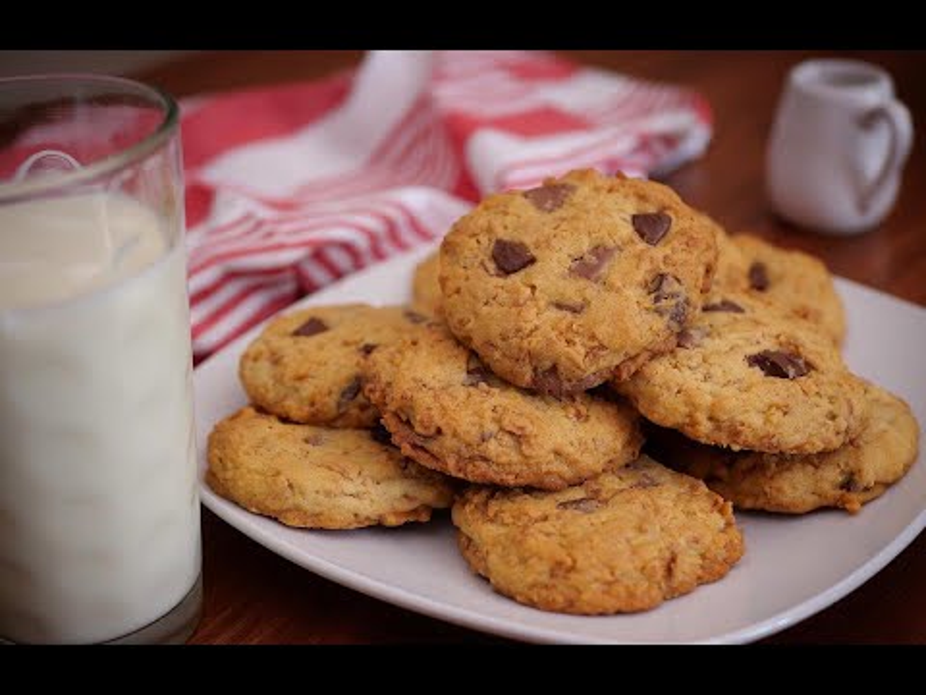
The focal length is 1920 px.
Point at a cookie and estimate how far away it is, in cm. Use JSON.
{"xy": [599, 541], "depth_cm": 51.8}
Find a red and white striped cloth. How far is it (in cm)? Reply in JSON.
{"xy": [394, 163], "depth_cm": 80.5}
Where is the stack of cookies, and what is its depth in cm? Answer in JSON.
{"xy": [568, 396], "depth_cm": 54.3}
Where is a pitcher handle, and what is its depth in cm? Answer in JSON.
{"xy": [894, 145], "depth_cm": 74.2}
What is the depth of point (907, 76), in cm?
89.9
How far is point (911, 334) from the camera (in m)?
0.631
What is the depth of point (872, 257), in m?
0.738
